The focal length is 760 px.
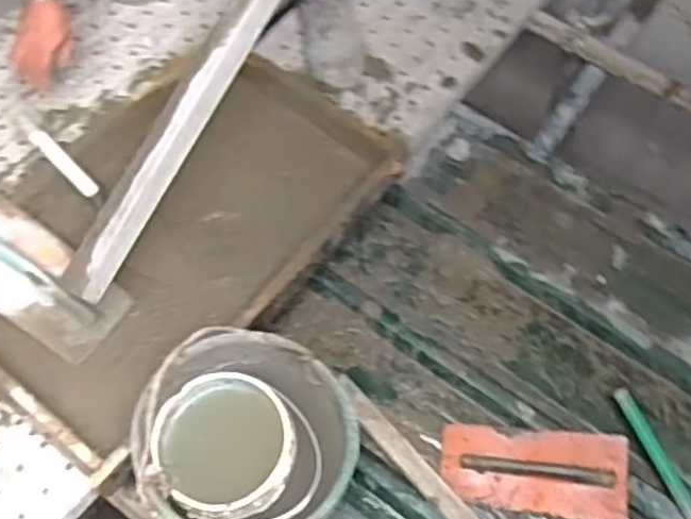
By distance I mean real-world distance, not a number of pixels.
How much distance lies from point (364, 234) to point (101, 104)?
0.60m

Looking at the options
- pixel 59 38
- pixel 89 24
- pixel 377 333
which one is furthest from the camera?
pixel 89 24

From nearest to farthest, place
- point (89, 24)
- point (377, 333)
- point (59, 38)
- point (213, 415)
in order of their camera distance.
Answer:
point (213, 415) → point (59, 38) → point (377, 333) → point (89, 24)

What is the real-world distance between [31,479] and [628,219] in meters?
1.23

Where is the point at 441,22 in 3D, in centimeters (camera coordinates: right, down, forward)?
(21.5, -52.7, 172.8)

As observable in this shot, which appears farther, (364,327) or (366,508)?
(364,327)

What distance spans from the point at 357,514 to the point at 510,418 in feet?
1.07

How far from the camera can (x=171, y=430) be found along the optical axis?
1122mm

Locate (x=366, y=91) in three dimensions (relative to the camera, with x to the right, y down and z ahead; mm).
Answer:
(44, -350, 1613)

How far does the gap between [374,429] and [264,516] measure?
346 mm

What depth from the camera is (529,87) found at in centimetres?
242.6

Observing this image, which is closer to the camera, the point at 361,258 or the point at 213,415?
the point at 213,415

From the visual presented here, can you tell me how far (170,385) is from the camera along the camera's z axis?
1.17 m

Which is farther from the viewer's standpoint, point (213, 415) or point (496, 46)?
point (496, 46)

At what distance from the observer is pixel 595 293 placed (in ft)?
4.95

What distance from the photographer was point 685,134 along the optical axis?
7.775 feet

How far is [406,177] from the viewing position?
1.66 m

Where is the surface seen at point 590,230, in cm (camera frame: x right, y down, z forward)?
(50.6, -5.8, 157.8)

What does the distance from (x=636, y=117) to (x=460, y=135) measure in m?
0.97

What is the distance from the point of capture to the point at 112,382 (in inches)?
49.99

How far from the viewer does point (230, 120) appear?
1.45 m

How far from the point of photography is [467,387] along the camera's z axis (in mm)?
1423

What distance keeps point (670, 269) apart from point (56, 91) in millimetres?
1297
